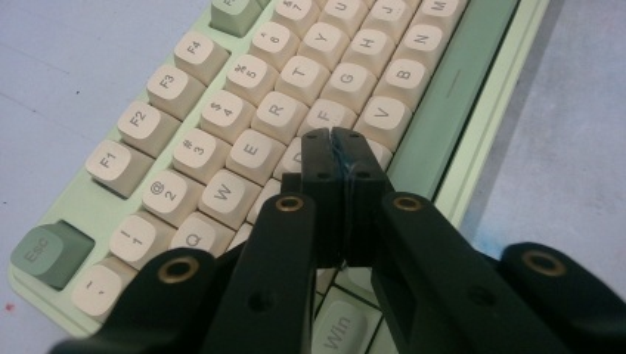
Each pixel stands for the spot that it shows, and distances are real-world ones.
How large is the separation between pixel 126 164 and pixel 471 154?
0.127 meters

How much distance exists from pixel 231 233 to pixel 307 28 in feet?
0.304

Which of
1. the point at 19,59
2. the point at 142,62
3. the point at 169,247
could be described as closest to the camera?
the point at 169,247

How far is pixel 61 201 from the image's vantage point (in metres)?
0.126

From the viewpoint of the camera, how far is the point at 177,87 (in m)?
0.128

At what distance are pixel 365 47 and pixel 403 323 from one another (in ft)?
0.337

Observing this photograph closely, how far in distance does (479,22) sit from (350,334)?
0.126 meters

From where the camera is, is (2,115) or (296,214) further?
(2,115)

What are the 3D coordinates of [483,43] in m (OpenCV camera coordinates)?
(0.066, -0.052, 0.123)

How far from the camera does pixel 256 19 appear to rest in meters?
0.146

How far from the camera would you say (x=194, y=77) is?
13.4cm

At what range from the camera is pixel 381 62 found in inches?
5.05

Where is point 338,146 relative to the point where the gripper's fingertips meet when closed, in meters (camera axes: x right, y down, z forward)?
(0.003, -0.005, -0.009)

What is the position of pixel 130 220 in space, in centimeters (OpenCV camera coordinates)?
(-6.4, 1.5, 11.1)

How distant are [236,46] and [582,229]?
157mm

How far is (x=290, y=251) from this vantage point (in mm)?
63

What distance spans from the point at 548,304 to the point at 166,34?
0.736 ft

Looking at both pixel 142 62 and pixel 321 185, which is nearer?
pixel 321 185

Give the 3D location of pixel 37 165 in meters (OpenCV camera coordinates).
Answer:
(-0.152, -0.006, 0.175)

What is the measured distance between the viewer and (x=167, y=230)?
0.113 m

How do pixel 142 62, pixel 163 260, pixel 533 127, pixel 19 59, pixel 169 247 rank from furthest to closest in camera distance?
1. pixel 19 59
2. pixel 142 62
3. pixel 533 127
4. pixel 169 247
5. pixel 163 260

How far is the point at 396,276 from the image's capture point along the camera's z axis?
0.078 m

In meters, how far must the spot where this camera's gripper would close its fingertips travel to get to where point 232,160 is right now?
0.036

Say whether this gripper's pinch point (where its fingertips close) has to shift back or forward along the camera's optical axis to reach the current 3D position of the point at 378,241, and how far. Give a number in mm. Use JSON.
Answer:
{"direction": "back", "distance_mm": 24}

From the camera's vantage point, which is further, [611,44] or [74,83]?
[74,83]

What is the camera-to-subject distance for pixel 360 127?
0.117 metres

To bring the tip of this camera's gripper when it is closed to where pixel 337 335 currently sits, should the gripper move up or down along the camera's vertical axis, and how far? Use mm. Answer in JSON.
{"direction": "down", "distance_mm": 51}
